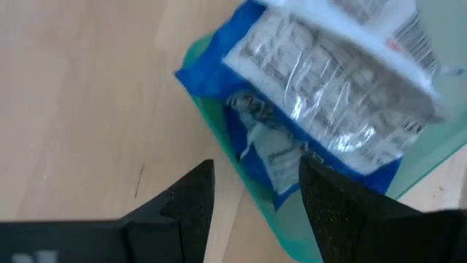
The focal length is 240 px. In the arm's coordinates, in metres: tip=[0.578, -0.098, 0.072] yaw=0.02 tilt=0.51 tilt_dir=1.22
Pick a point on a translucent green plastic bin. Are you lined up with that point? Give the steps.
Translucent green plastic bin: at (443, 138)
Where the gripper would land: (230, 166)
Offset right in the picture ≈ 0.203 m
Offset up in the picture ≈ 0.026 m
Picture right, in the arm's axes = (cos(yaw), sin(yaw)) = (cos(0.02), sin(0.02)) = (1.000, 0.020)
Picture up, in the arm's axes = (-sin(yaw), cos(yaw)) = (-0.020, 1.000)
Move = offset right × picture right + offset up × picture up = 0.203 × (1.000, 0.020) + 0.026 × (-0.020, 1.000) = (0.202, 0.030) m
New position = tip + move = (0.578, -0.098) + (0.202, 0.030) = (0.780, -0.068) m
Distance to move = √(0.202² + 0.030²) = 0.204 m
Lined up (within 0.02 m)? 0.204 ≥ 0.02, so no
